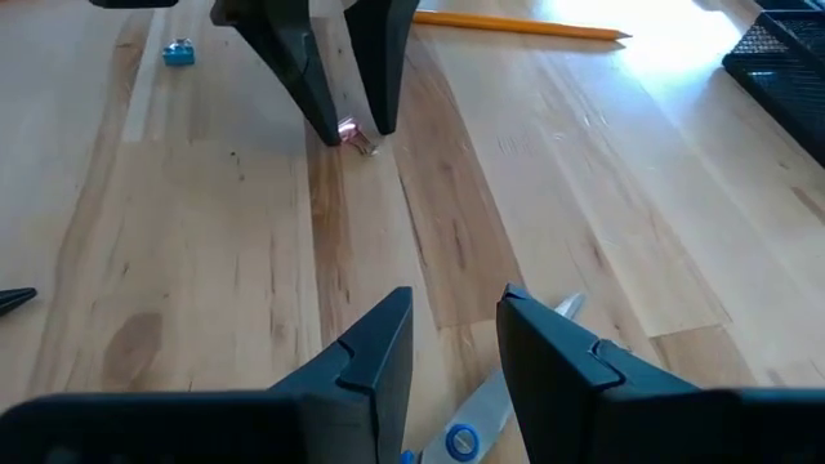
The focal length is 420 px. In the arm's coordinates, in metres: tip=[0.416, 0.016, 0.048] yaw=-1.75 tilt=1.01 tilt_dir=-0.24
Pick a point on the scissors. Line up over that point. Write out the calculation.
Scissors: pixel (465, 438)
Spot straight below the gripper: (435, 377)
Error right in the image ~ 0.009 m
Error up in the image ~ -0.022 m
Image right, in the arm's axes = (cos(yaw), sin(yaw)) = (cos(-1.75), sin(-1.75)) = (-0.178, -0.984)
Image up, in the arm's axes = (-sin(yaw), cos(yaw)) = (0.984, -0.178)
Move = error right * image right + error up * image up = 0.009 * (-0.178, -0.984) + (-0.022) * (0.984, -0.178) = (-0.023, -0.005) m
Goal = tip + move = (0.416, 0.016) + (-0.023, -0.005) = (0.393, 0.011) m
Distance to move = sqrt((-0.023)**2 + (-0.005)**2) = 0.024 m
Lined up to begin with (within 0.02 m)? 0.024 >= 0.02, so no
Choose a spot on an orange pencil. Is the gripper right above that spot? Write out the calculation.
Orange pencil: pixel (554, 27)
Spot straight below the gripper: (435, 377)
Error right in the image ~ 0.091 m
Error up in the image ~ 0.256 m
Image right, in the arm's axes = (cos(yaw), sin(yaw)) = (cos(-1.75), sin(-1.75)) = (-0.178, -0.984)
Image up, in the arm's axes = (-sin(yaw), cos(yaw)) = (0.984, -0.178)
Move = error right * image right + error up * image up = 0.091 * (-0.178, -0.984) + 0.256 * (0.984, -0.178) = (0.236, -0.135) m
Goal = tip + move = (0.416, 0.016) + (0.236, -0.135) = (0.652, -0.119) m
Distance to move = sqrt(0.236**2 + (-0.135)**2) = 0.272 m
Lined up (within 0.02 m)? 0.272 >= 0.02, so no
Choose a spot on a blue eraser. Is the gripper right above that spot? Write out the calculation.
Blue eraser: pixel (178, 52)
Spot straight below the gripper: (435, 377)
Error right in the image ~ -0.146 m
Error up in the image ~ 0.174 m
Image right, in the arm's axes = (cos(yaw), sin(yaw)) = (cos(-1.75), sin(-1.75)) = (-0.178, -0.984)
Image up, in the arm's axes = (-sin(yaw), cos(yaw)) = (0.984, -0.178)
Move = error right * image right + error up * image up = -0.146 * (-0.178, -0.984) + 0.174 * (0.984, -0.178) = (0.197, 0.113) m
Goal = tip + move = (0.416, 0.016) + (0.197, 0.113) = (0.613, 0.129) m
Distance to move = sqrt(0.197**2 + 0.113**2) = 0.227 m
Lined up (within 0.02 m)? 0.227 >= 0.02, so no
